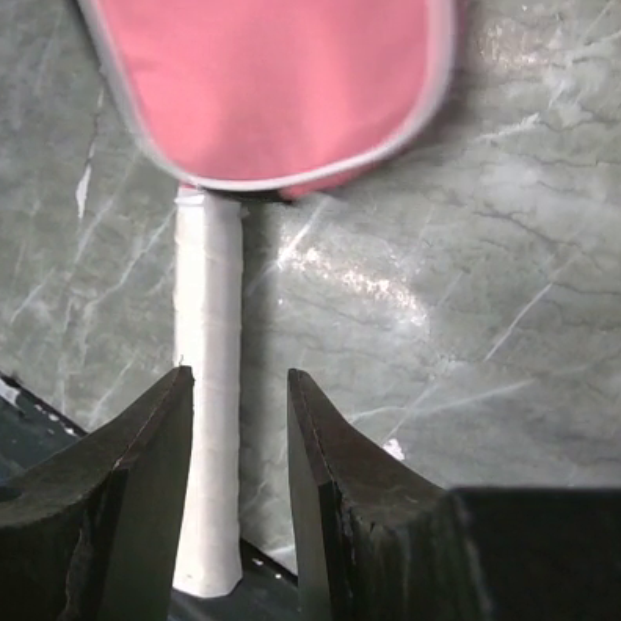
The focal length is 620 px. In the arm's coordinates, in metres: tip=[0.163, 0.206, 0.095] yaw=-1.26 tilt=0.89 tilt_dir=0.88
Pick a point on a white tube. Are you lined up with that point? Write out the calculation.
White tube: at (207, 228)
Spot straight below the gripper: (379, 326)
Gap right in the picture ≈ -0.056 m
Gap up in the picture ≈ 0.035 m
Picture right, in the arm's axes = (cos(yaw), sin(yaw)) = (cos(-1.26), sin(-1.26)) = (0.306, -0.952)
Picture up, in the arm's axes = (-sin(yaw), cos(yaw)) = (0.952, 0.306)
Move = gap right · picture right + gap up · picture up = -0.056 · (0.306, -0.952) + 0.035 · (0.952, 0.306) = (0.016, 0.064) m
Goal = tip + move = (0.163, 0.206) + (0.016, 0.064) = (0.179, 0.270) m
Length of the move = √(0.016² + 0.064²) = 0.066 m
Lined up (within 0.02 m)? 0.066 ≥ 0.02, so no
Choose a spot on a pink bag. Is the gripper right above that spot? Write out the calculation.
Pink bag: at (273, 60)
Spot straight below the gripper: (379, 326)
Gap right in the picture ≈ -0.025 m
Gap up in the picture ≈ 0.088 m
Picture right, in the arm's axes = (cos(yaw), sin(yaw)) = (cos(-1.26), sin(-1.26)) = (0.306, -0.952)
Picture up, in the arm's axes = (-sin(yaw), cos(yaw)) = (0.952, 0.306)
Move = gap right · picture right + gap up · picture up = -0.025 · (0.306, -0.952) + 0.088 · (0.952, 0.306) = (0.076, 0.051) m
Goal = tip + move = (0.163, 0.206) + (0.076, 0.051) = (0.239, 0.257) m
Length of the move = √(0.076² + 0.051²) = 0.092 m
Lined up (within 0.02 m)? 0.092 ≥ 0.02, so no
